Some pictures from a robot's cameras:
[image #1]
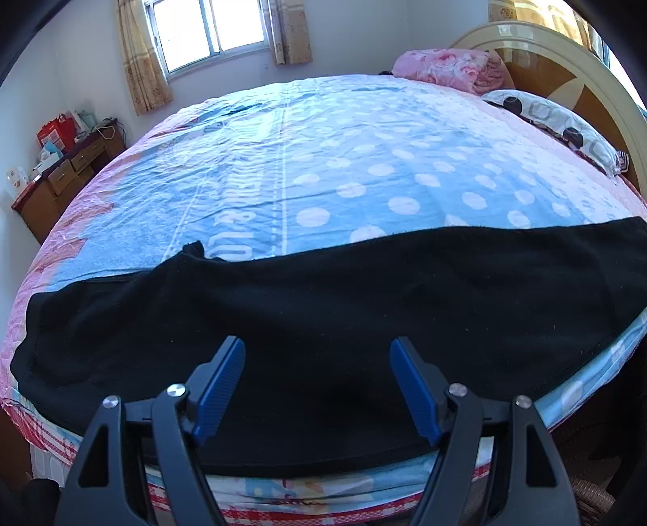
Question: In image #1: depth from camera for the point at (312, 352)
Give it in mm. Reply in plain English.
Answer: The point at (312, 352) is at a depth of 138 mm.

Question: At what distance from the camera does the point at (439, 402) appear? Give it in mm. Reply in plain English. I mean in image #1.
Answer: The point at (439, 402) sits 64 mm from the camera.

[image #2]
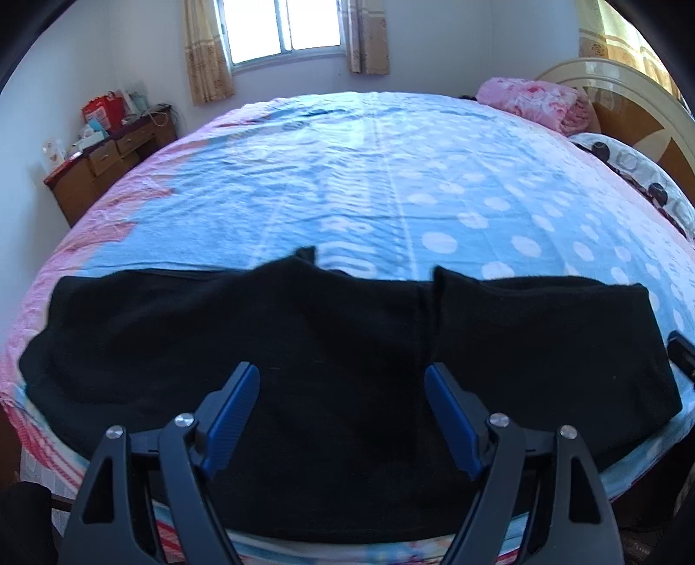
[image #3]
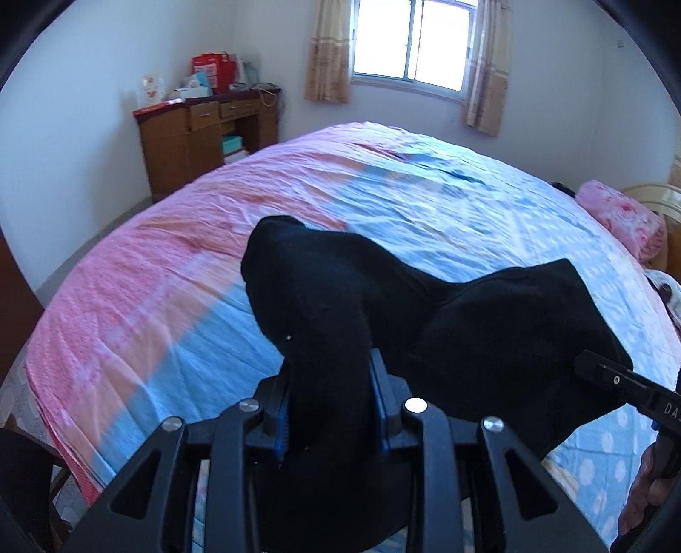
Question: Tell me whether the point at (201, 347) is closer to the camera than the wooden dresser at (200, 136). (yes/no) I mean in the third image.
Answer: yes

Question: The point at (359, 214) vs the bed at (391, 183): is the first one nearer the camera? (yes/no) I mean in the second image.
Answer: yes

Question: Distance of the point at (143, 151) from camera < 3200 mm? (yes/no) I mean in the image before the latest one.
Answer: yes

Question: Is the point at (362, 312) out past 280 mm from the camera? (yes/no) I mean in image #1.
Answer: no

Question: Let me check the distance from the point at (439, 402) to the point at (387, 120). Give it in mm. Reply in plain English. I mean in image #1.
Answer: Measured in 3D, the distance from the point at (439, 402) to the point at (387, 120) is 480 mm.

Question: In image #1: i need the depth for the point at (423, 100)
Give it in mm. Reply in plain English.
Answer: The depth of the point at (423, 100) is 525 mm.

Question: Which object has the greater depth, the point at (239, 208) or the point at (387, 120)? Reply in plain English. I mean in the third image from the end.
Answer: Between the point at (239, 208) and the point at (387, 120), the greater distance from the camera belongs to the point at (387, 120).

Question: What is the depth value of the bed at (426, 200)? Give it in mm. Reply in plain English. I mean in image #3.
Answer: The photo places the bed at (426, 200) at a depth of 453 mm.

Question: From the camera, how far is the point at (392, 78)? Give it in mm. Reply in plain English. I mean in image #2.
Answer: In camera coordinates, the point at (392, 78) has a depth of 1563 mm.

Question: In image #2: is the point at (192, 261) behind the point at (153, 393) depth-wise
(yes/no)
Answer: yes

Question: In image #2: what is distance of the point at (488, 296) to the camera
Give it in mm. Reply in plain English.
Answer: The depth of the point at (488, 296) is 147 mm.

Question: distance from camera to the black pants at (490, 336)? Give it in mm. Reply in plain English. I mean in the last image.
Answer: The range from the camera to the black pants at (490, 336) is 141 mm.

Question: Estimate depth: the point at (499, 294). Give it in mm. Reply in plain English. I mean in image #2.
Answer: The z-distance from the camera to the point at (499, 294) is 149 mm.

